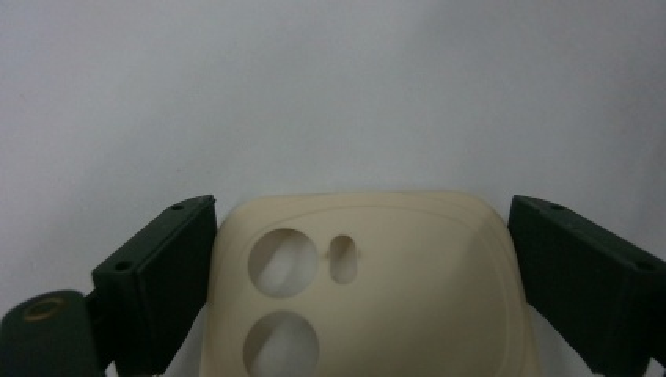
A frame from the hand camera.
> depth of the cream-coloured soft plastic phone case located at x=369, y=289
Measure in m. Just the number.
0.080
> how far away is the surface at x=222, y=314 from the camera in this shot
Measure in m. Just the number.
0.081
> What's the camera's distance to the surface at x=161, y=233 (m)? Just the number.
0.071
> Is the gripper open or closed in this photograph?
Open, with its jaws apart
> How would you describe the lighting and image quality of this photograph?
The lighting is rather dim and the image is slightly soft and grainy.
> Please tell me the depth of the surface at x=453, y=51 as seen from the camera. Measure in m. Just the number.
0.133
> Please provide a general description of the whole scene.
A cream-coloured phone case with round camera openings and a smaller oblong opening lies on a plain, pale surface. Dark gripper jaws are visible on either side of it, and the lower part of the case extends beyond the bottom edge of the photograph.
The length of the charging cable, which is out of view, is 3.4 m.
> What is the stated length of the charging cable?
3.4 m
